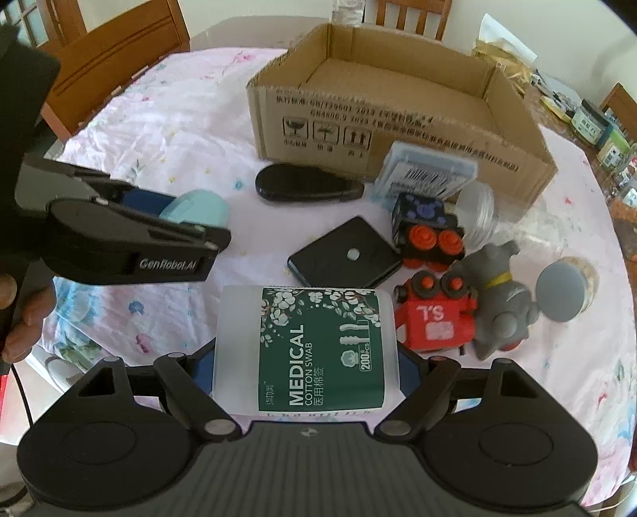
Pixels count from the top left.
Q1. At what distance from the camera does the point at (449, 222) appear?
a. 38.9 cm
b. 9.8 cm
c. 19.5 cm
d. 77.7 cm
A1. c.

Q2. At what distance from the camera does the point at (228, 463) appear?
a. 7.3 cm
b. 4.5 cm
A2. b.

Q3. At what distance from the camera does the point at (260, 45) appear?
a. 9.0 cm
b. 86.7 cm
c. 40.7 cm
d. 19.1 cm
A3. c.

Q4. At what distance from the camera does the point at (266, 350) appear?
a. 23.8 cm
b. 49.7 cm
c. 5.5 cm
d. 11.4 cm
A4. d.

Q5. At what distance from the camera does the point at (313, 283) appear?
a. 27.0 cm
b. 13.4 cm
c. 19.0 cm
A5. c.

